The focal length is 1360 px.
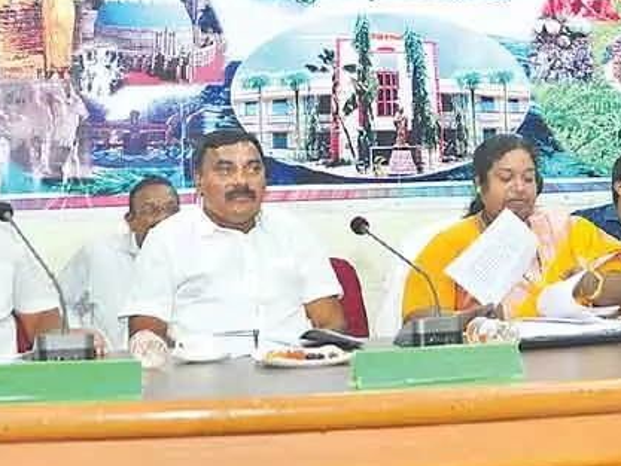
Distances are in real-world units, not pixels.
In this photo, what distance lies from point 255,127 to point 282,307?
1.84 m

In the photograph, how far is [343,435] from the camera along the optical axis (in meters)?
2.05

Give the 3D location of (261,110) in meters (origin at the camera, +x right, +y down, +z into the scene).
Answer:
(-0.20, -0.50, 5.59)

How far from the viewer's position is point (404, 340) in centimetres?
287

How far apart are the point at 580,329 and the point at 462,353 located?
2.95 feet

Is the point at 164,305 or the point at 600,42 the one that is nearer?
the point at 164,305

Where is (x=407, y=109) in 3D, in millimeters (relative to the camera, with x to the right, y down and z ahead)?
(413, -527, 5748)

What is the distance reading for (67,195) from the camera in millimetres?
5357

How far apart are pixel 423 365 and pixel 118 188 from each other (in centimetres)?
342

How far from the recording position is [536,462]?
6.92ft

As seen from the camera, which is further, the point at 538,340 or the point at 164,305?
the point at 164,305

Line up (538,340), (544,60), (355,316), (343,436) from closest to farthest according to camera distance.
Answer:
(343,436) → (538,340) → (355,316) → (544,60)

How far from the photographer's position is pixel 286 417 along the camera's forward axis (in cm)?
202

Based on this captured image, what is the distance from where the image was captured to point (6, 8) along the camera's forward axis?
209 inches

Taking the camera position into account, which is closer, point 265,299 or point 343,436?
point 343,436

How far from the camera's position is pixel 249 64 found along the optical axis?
557cm

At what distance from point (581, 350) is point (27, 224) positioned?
9.99 ft

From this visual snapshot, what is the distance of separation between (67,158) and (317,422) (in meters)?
3.51

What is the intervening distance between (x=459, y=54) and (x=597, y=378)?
3.76m

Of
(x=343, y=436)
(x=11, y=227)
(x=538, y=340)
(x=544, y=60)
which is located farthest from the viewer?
(x=544, y=60)

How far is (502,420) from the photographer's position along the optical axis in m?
2.09

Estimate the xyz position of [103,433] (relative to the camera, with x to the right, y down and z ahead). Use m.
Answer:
(-0.30, 0.29, 2.01)

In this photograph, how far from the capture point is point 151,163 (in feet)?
17.9
